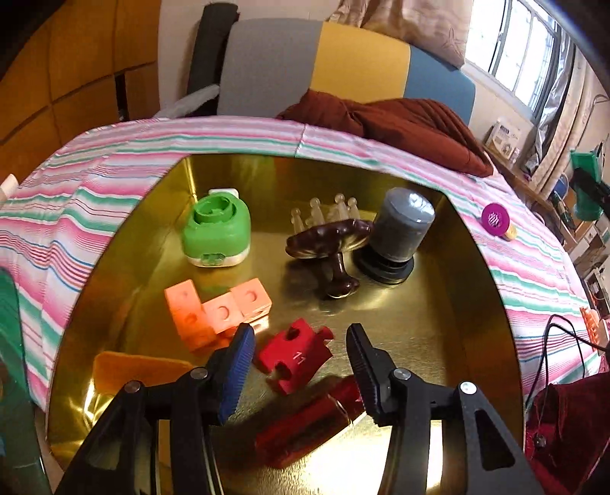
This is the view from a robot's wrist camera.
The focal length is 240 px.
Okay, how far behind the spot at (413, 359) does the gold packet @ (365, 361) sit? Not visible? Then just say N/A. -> N/A
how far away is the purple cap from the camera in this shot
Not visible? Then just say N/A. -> Approximately 29.1 centimetres
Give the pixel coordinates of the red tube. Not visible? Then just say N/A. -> (305, 423)
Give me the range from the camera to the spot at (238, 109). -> Approximately 78.9 centimetres
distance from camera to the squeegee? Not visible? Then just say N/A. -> N/A
